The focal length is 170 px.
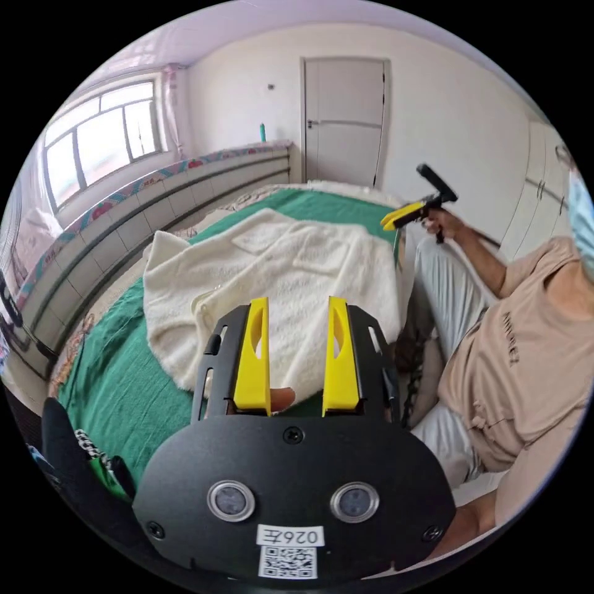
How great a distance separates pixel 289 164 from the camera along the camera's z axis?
7.925 feet

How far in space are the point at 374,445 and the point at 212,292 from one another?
50.8 centimetres

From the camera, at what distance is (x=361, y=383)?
6.9 cm

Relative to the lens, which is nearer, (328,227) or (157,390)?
(157,390)

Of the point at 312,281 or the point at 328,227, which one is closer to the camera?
the point at 312,281

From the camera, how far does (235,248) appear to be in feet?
1.983

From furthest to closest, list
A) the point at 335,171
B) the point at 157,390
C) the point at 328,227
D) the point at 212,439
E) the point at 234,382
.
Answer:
1. the point at 335,171
2. the point at 328,227
3. the point at 157,390
4. the point at 234,382
5. the point at 212,439

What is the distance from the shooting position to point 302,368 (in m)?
0.280

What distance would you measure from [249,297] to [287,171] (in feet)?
9.868

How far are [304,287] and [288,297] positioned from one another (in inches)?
2.22

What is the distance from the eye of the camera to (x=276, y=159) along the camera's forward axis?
6.884 feet

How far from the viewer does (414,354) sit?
0.545 metres

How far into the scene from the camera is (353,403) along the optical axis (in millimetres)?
62

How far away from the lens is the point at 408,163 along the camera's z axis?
5.510ft

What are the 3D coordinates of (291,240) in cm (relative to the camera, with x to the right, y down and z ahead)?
(-2.5, -22.3, 60.4)

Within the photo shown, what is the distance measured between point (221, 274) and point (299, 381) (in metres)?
0.406

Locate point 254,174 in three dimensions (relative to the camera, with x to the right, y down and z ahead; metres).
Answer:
(-0.572, -1.661, 1.859)

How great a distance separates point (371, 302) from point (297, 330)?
19.2cm

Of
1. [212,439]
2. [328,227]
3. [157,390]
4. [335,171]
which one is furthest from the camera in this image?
[335,171]

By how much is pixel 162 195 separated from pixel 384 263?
5.333 feet

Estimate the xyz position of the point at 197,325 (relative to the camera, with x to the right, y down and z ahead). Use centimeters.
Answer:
(-24.4, 5.6, 37.6)

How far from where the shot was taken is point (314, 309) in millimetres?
422

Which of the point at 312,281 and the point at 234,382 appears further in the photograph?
the point at 312,281
